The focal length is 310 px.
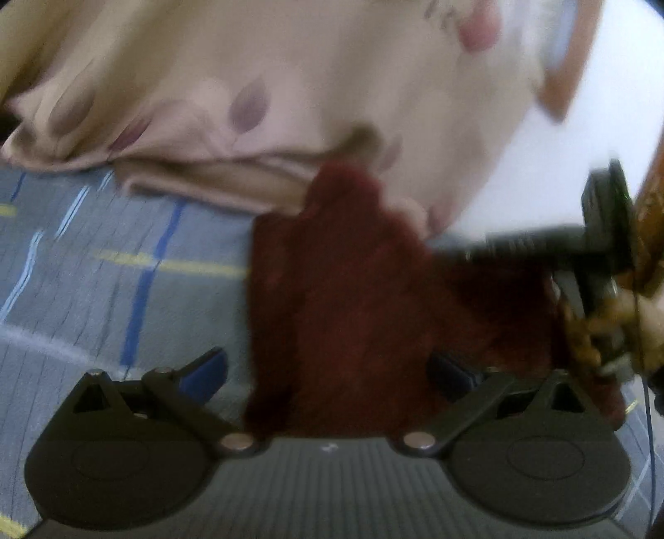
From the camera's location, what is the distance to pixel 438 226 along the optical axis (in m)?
0.484

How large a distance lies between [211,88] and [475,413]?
0.435 meters

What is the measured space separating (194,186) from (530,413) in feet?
1.052

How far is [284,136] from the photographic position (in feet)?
1.212

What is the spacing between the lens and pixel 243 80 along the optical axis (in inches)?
13.49

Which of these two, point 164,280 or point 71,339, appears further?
point 164,280

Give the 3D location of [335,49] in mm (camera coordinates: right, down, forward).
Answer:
(9, -296, 322)

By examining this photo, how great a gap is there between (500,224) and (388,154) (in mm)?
295

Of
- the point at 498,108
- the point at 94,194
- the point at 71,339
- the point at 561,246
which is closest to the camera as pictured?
the point at 71,339

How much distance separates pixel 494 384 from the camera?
0.083 metres

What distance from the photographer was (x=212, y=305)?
0.195m

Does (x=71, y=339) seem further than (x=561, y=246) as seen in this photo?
No

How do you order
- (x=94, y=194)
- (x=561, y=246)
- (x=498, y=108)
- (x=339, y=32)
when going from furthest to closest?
(x=498, y=108) → (x=339, y=32) → (x=94, y=194) → (x=561, y=246)

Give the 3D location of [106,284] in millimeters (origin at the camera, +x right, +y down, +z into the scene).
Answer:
(-145, 4, 164)

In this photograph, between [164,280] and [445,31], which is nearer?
[164,280]

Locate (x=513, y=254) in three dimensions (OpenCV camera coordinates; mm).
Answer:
(133, -17, 195)

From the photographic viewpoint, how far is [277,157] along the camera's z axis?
385 millimetres

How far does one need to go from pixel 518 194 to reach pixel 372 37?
41.2 centimetres

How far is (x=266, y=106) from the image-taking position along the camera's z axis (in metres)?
0.356

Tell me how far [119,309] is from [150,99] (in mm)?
299

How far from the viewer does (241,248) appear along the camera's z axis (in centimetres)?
26.0

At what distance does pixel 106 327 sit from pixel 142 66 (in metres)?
0.298

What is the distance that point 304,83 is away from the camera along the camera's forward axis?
34.9cm
